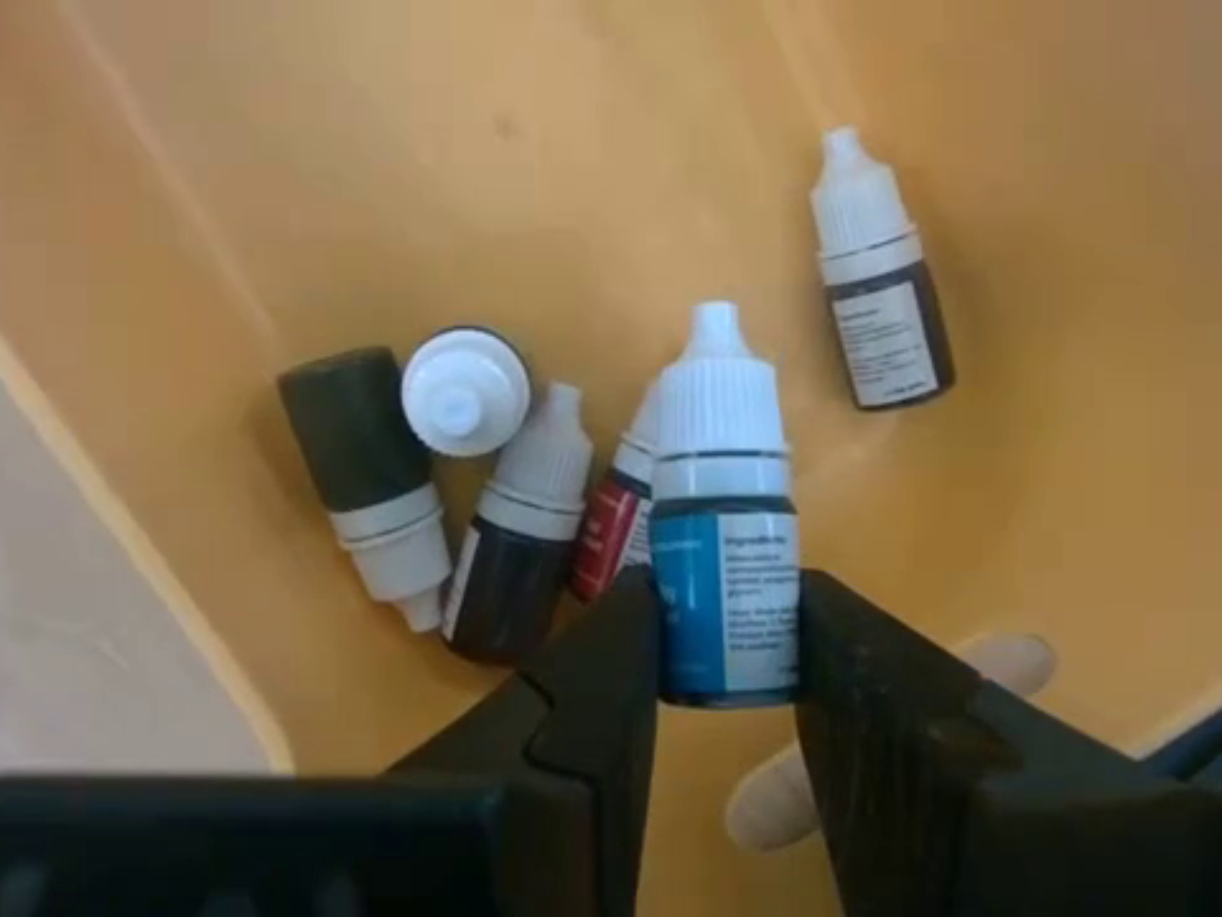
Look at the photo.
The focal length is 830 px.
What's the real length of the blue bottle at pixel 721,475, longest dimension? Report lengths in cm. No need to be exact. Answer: 5
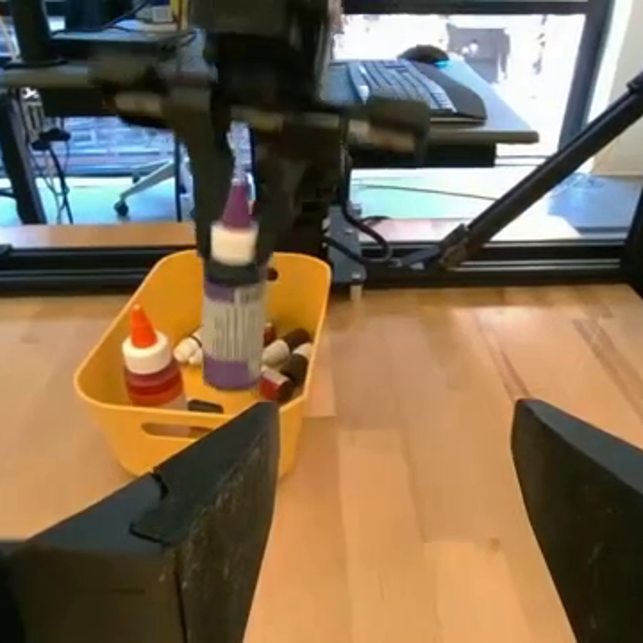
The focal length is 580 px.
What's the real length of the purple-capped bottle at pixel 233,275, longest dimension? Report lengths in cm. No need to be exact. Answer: 12
